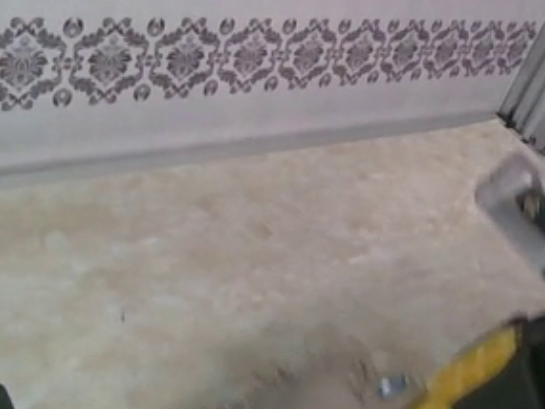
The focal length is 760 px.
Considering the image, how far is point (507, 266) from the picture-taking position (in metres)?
0.614

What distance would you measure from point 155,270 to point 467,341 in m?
0.222

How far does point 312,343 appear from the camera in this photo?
0.493 meters

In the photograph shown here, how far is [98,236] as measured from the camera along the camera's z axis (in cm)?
51.6

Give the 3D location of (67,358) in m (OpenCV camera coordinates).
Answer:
(-0.110, 0.083, 0.438)

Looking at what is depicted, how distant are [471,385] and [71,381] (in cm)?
23.1

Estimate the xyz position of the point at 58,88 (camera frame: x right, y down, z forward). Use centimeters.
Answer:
(-14.6, -8.1, 54.2)

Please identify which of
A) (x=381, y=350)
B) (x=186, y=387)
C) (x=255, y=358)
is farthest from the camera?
(x=381, y=350)

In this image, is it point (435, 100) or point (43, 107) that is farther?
point (435, 100)

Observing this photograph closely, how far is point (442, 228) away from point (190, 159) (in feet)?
0.711

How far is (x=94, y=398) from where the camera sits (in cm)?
42.3

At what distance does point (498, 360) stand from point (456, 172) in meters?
0.437

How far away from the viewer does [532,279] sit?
23.95 inches

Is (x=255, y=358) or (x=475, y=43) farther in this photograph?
(x=475, y=43)

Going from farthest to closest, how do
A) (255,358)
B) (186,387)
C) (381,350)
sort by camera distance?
(381,350)
(255,358)
(186,387)

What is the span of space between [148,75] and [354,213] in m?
0.193

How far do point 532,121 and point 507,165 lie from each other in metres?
0.639

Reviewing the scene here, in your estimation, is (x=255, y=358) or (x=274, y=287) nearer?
(x=255, y=358)

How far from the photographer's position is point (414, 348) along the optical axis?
0.512 metres

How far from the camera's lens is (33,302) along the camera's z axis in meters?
0.461

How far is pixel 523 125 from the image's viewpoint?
34.41 inches

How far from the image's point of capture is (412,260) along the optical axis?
584 mm

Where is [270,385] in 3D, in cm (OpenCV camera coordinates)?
(0.0, 10.7, 46.0)
